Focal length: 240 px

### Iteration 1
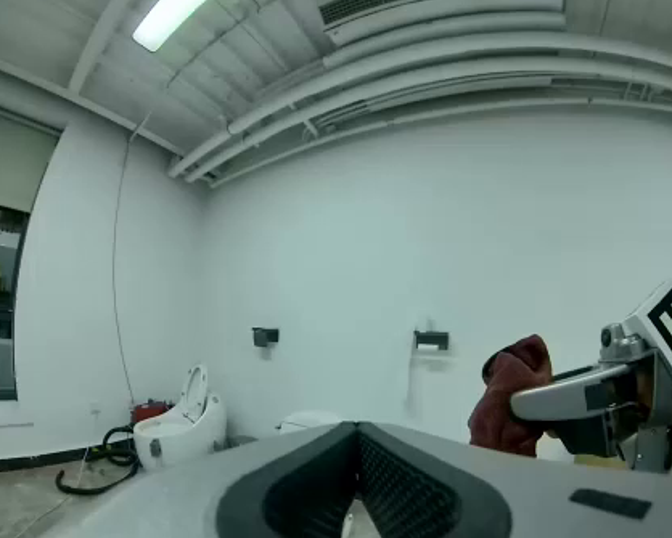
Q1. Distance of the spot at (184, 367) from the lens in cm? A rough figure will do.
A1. 201


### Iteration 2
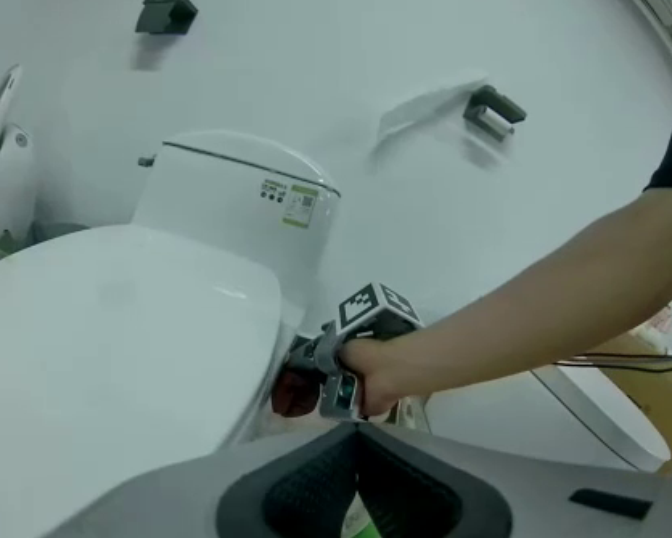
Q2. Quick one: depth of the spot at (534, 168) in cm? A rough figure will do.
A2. 73


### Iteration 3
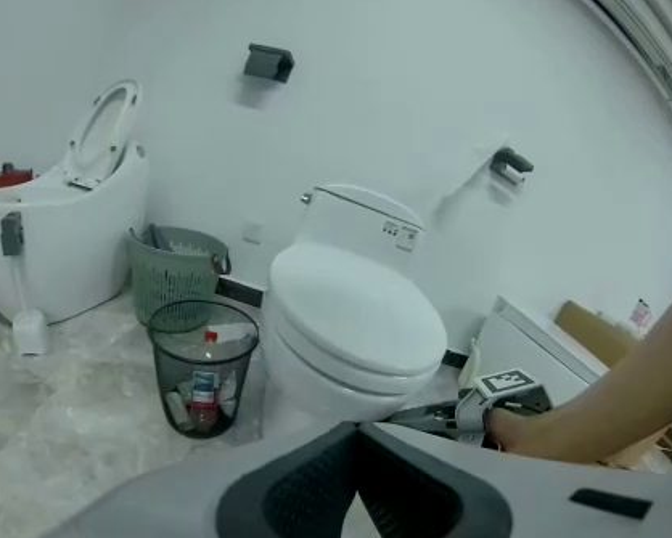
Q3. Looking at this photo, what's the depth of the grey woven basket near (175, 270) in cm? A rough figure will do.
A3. 71

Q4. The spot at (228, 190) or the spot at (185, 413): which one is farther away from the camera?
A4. spot at (228, 190)

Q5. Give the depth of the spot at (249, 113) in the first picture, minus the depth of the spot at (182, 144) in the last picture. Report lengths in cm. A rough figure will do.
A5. 60


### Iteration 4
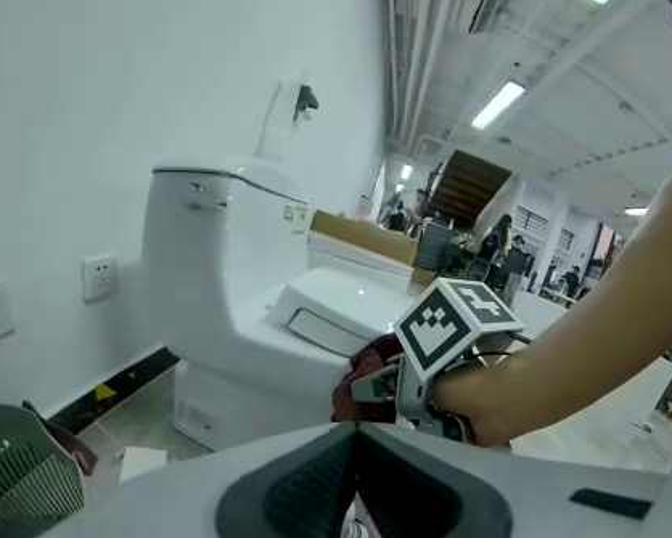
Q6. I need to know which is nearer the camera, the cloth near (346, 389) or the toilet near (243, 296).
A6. cloth

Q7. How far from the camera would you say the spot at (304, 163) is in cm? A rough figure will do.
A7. 140

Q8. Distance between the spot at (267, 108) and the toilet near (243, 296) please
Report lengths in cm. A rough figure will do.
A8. 82

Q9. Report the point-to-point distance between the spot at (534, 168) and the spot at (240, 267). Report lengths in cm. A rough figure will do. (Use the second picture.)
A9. 102


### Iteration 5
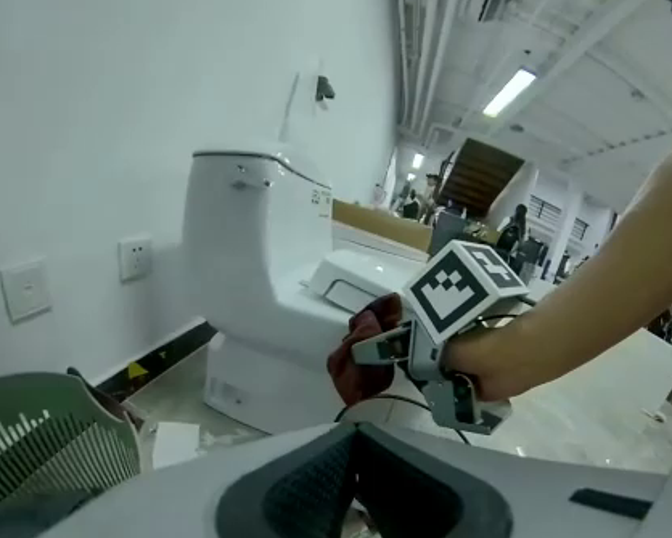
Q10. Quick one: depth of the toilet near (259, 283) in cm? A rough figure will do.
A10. 40

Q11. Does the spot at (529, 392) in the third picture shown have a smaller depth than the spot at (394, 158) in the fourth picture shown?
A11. Yes.

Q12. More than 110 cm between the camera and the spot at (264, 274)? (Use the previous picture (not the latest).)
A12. No.

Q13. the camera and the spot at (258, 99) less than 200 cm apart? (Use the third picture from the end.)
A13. Yes.

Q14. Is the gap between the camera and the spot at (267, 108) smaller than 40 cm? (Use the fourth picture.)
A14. No.

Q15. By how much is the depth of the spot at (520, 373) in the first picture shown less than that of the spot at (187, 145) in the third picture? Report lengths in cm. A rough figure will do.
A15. 85

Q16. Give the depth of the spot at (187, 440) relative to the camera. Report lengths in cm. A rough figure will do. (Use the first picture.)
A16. 122

